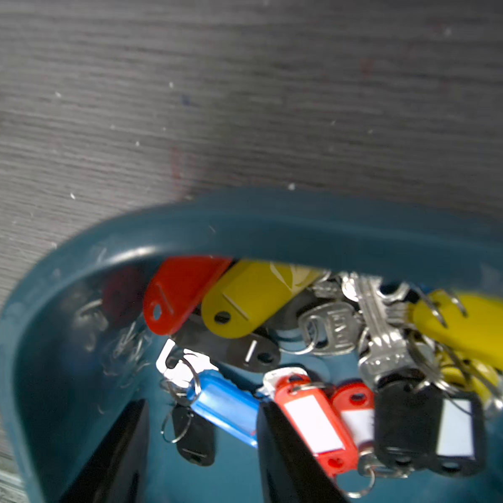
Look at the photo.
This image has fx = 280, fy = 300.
1. Which way would you flick the red-tagged key @ [302, 400], right or left from the camera's view, to widen its gap to the black-tagged key @ [198, 442]?
Right.
2. If a sheet were pulled sideways across the picture so it covered the red-tagged key @ [302, 400] before the black-tagged key @ [198, 442], which side would it come from, right or left?
Right.
